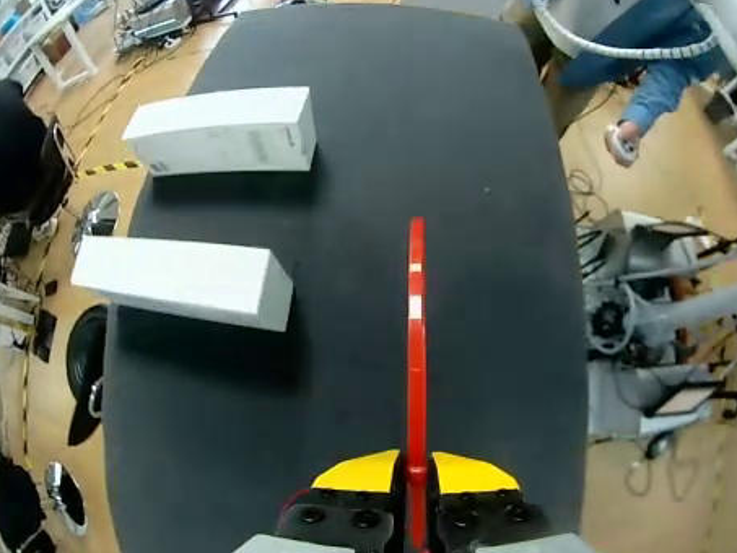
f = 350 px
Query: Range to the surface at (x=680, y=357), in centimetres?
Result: About 95.9 centimetres from the camera.
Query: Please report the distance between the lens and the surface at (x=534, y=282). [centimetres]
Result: The camera is 42.4 centimetres from the surface at (x=534, y=282).
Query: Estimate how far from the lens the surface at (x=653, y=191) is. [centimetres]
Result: Close to 140.7 centimetres.
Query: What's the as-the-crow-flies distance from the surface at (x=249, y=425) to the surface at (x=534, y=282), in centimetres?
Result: Straight line: 40.8 centimetres.
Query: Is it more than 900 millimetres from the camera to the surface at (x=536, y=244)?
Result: no
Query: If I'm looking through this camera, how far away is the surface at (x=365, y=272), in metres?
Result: 0.426 metres, roughly.
